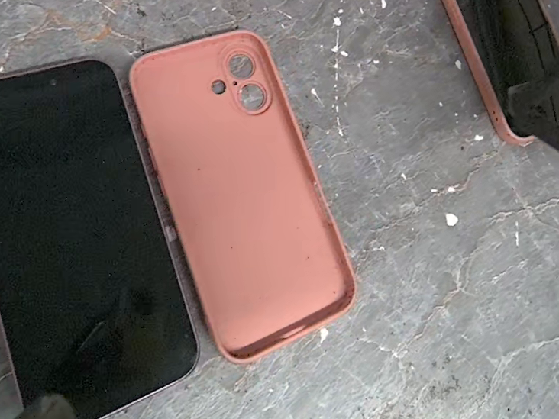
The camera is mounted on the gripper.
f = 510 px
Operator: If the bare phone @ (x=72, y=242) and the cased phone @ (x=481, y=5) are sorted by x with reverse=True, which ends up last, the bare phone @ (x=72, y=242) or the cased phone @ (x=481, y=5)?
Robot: the bare phone
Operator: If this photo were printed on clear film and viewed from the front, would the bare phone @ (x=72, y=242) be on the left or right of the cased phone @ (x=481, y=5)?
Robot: left
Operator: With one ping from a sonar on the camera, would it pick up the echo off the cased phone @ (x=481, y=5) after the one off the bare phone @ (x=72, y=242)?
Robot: yes
